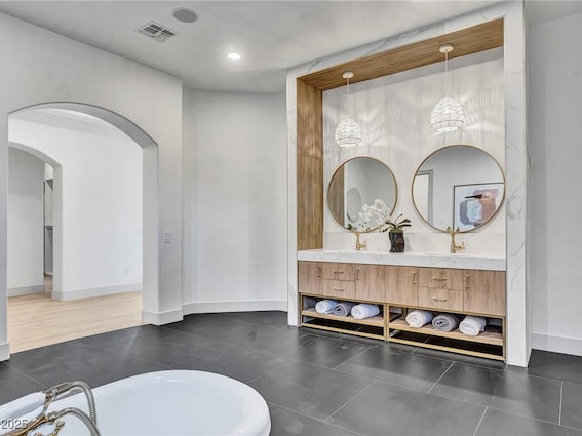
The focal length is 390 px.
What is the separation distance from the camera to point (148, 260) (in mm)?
4663

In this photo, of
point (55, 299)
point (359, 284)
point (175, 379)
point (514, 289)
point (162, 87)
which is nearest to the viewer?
point (175, 379)

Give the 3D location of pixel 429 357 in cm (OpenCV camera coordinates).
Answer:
(116, 117, 325)

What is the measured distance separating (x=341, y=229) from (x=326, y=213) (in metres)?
0.26

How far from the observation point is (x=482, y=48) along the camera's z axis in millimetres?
3645

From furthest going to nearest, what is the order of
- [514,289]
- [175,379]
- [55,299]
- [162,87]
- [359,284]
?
[55,299], [162,87], [359,284], [514,289], [175,379]

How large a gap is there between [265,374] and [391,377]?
92cm

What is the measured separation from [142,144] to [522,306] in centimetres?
425

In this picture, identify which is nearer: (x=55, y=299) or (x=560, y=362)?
(x=560, y=362)

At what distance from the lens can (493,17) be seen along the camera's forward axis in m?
3.18

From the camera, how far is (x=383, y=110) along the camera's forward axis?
4299mm

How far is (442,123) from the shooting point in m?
3.57

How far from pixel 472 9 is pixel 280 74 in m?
2.19

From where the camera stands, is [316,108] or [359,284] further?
[316,108]

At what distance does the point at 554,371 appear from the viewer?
2.92 m

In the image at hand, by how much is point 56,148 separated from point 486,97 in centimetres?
608

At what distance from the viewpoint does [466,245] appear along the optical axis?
373 centimetres

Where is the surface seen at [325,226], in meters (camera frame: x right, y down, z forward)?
(0.42, 0.10, 4.70)

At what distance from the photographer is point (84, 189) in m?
6.56

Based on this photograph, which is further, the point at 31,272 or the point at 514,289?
the point at 31,272

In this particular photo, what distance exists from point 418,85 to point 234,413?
353 cm

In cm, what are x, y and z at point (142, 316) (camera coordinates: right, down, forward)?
(-178, 118, 470)

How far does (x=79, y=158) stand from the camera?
648 centimetres
